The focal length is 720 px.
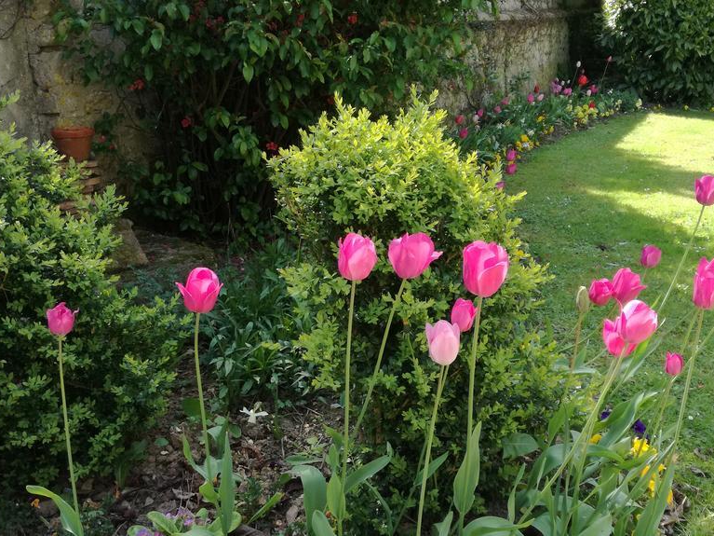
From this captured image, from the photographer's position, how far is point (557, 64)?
10624 mm

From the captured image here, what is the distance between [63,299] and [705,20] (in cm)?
1018

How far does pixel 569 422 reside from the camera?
6.76 feet

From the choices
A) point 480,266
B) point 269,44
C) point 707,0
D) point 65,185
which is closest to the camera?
point 480,266

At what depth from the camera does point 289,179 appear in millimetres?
2764

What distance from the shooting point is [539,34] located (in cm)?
985

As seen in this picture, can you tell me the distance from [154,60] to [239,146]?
69 centimetres

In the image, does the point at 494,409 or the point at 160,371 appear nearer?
the point at 494,409

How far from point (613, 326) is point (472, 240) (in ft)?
1.95

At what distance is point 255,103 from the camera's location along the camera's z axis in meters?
4.64

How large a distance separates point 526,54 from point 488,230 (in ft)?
26.5

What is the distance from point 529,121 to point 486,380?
6546mm

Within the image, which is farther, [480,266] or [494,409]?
[494,409]

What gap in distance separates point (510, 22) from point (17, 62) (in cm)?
646

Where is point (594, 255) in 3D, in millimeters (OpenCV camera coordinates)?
(1578, -80, 4776)

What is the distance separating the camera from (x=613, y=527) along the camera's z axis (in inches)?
81.3

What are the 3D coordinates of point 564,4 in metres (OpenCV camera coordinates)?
(3.17, -4.02, 10.98)

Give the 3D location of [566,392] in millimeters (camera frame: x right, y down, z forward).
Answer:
(653, 389, 2241)

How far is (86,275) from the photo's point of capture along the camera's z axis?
89.6 inches

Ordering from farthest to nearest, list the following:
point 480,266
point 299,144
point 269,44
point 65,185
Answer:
point 299,144 > point 269,44 > point 65,185 > point 480,266

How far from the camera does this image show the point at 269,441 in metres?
2.70

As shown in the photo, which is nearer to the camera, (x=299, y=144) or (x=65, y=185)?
(x=65, y=185)

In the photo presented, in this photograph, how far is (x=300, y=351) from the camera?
308cm
